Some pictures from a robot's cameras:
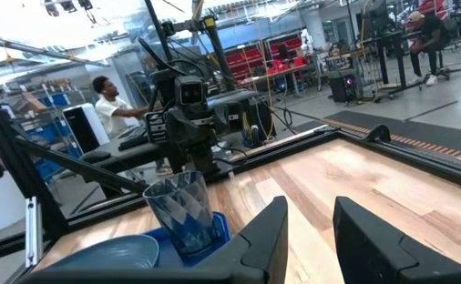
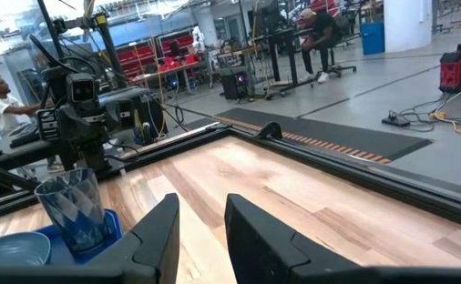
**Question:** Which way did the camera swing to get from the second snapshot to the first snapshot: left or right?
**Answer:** left

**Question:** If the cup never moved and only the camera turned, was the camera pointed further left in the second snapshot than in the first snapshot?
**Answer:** no

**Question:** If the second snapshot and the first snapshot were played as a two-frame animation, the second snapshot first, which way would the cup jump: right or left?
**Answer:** right

